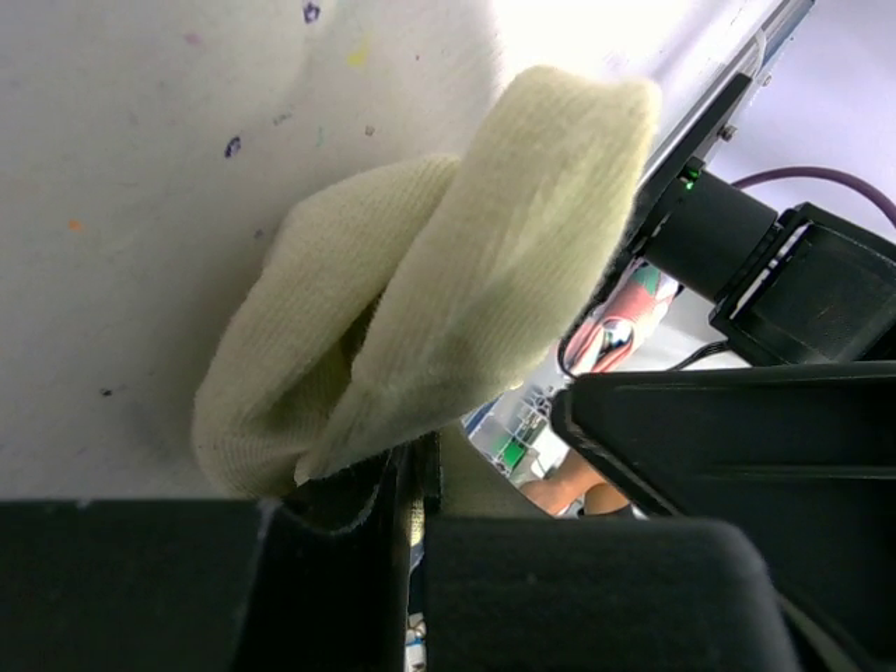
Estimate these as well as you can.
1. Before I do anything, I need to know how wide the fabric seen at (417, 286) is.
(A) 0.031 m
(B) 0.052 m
A
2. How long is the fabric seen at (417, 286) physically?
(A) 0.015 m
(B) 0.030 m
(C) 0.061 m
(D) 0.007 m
C
